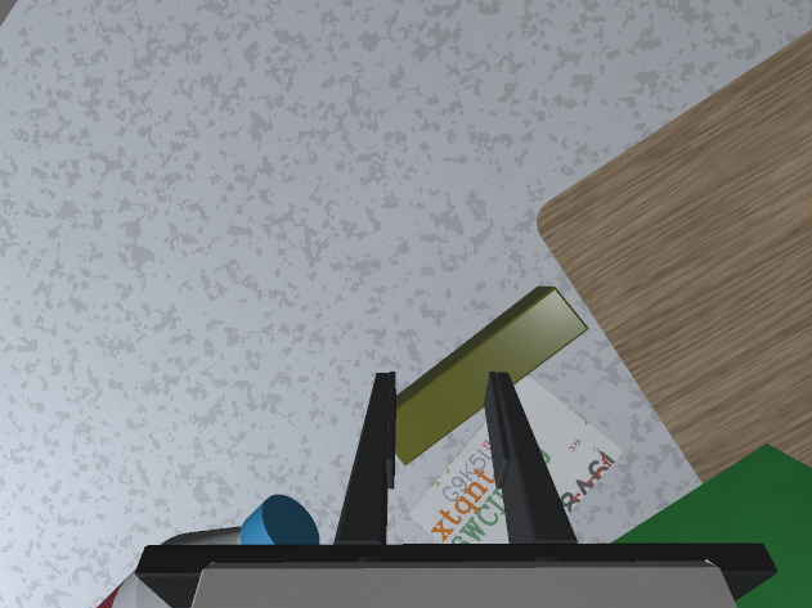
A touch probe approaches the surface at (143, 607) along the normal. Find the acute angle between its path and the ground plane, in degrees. about 44 deg
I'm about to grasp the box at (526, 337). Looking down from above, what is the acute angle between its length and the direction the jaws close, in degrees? about 39 deg
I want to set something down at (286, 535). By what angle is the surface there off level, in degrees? about 90 deg
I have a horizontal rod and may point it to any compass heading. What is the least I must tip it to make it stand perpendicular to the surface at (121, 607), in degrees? about 40 deg
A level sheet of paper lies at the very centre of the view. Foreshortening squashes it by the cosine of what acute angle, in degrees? about 8 deg
